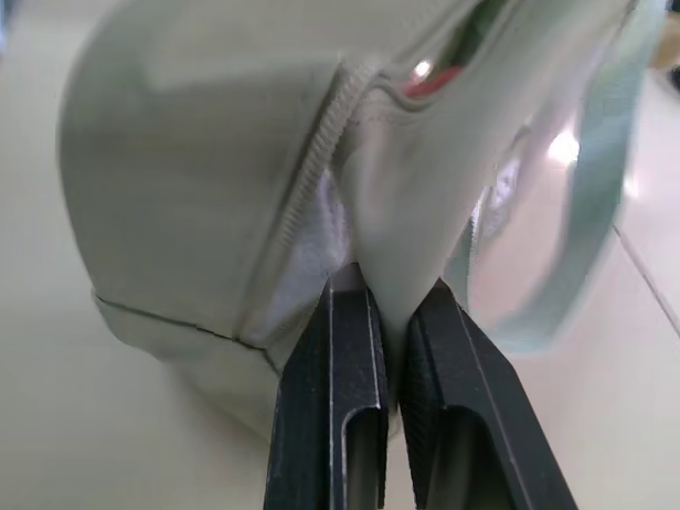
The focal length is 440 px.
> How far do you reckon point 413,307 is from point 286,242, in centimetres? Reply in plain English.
The real-world distance between point 413,307 and point 286,242 is approximately 3.0 cm.
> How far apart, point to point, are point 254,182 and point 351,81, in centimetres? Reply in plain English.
Point 351,81 lies at a distance from point 254,182 of about 2.7 cm.
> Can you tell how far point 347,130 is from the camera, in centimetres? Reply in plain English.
The distance between the lens and point 347,130 is 8.1 cm.
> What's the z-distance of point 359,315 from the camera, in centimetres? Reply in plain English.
The range from the camera to point 359,315 is 6.9 cm.
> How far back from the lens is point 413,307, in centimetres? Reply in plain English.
The depth at point 413,307 is 7.2 cm.
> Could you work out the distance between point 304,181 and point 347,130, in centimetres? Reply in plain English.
The Euclidean distance from point 304,181 to point 347,130 measures 1.2 cm.
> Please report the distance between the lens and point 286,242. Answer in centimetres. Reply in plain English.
From the look of it, point 286,242 is 8.9 cm from the camera.
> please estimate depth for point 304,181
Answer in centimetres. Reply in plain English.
Point 304,181 sits 8.2 cm from the camera.
